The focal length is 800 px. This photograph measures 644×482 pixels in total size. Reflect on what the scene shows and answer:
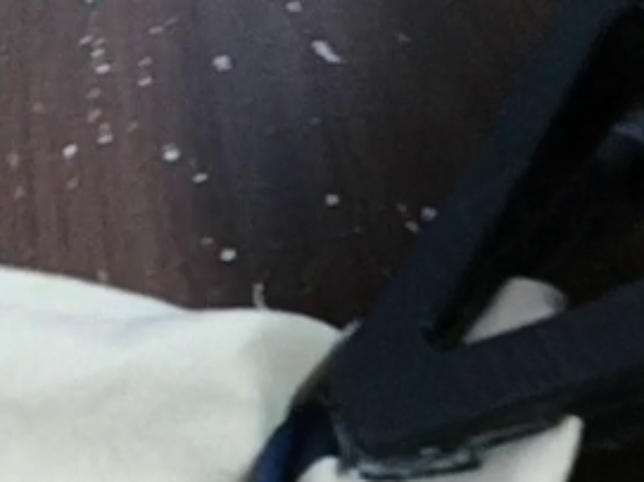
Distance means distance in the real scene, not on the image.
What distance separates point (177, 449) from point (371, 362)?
27mm

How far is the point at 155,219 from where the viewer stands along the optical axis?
123 millimetres

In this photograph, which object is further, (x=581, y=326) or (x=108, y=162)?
(x=108, y=162)

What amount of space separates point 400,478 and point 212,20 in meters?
0.096

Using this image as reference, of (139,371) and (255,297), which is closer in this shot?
(139,371)

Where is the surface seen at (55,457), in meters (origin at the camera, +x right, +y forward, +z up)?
(-0.033, 0.092, -0.025)

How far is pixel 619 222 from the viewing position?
4.72 inches

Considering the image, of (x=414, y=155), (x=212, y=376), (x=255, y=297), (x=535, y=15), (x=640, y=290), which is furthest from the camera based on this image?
(x=535, y=15)

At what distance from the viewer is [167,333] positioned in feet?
0.331

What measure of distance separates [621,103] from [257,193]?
0.059 m

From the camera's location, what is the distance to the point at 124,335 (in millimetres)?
101

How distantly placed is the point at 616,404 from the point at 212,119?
84 mm

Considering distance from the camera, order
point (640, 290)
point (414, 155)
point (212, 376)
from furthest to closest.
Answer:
1. point (414, 155)
2. point (212, 376)
3. point (640, 290)

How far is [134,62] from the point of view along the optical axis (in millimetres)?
138

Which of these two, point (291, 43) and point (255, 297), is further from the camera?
point (291, 43)

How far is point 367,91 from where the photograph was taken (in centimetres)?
15.1

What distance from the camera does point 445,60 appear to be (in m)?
0.163

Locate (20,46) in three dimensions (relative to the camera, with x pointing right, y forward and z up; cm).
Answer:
(-5.4, 13.4, 3.5)

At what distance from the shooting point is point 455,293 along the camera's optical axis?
96 millimetres

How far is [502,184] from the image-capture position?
97 millimetres

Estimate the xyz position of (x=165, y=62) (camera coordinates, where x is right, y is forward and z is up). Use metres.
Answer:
(-0.028, 0.140, 0.032)

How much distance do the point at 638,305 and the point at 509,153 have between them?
2.7 centimetres

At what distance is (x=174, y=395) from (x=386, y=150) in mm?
65
